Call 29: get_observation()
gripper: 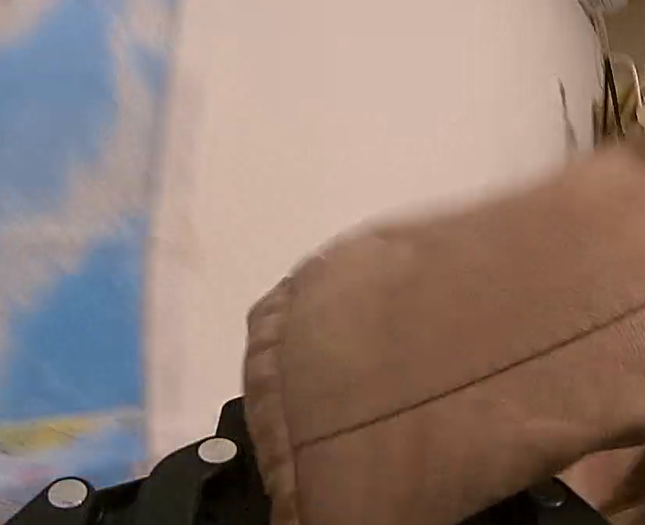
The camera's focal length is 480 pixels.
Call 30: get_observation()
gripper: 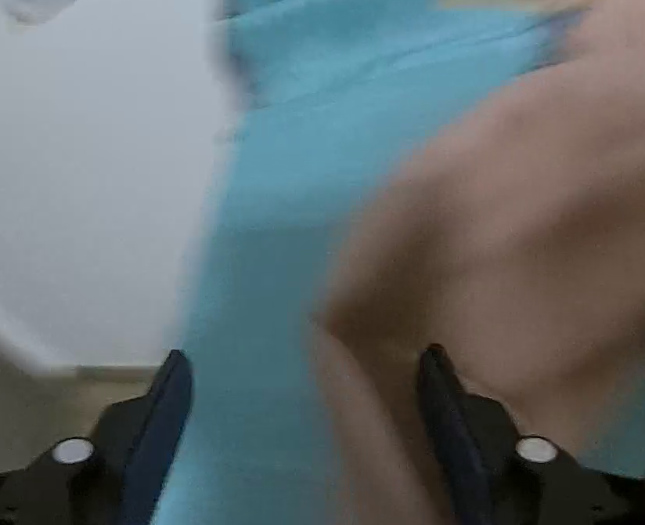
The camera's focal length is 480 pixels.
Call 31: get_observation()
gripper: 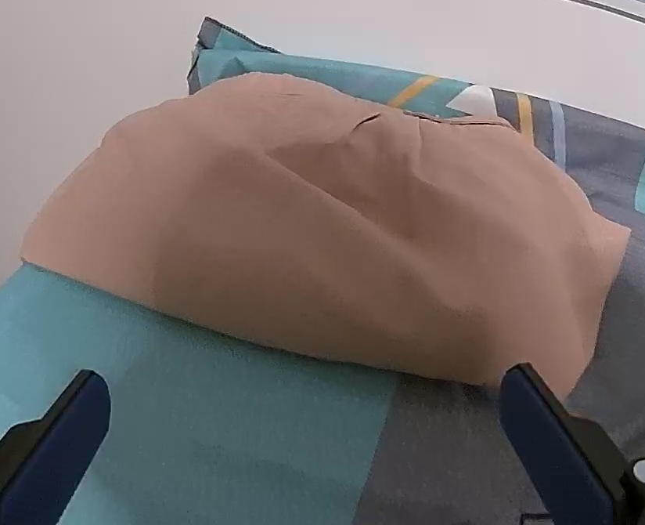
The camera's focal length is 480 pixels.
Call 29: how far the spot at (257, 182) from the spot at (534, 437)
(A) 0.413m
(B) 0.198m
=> (A)
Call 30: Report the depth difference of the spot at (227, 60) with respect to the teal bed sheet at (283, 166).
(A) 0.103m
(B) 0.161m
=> (A)
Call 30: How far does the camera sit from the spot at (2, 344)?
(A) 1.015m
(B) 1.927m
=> (A)
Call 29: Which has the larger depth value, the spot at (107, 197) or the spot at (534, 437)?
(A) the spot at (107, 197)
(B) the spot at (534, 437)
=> (A)
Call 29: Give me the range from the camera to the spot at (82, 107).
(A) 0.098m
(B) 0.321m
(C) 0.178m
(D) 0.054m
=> (B)
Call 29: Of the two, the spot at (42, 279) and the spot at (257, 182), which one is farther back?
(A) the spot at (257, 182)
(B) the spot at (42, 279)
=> (A)
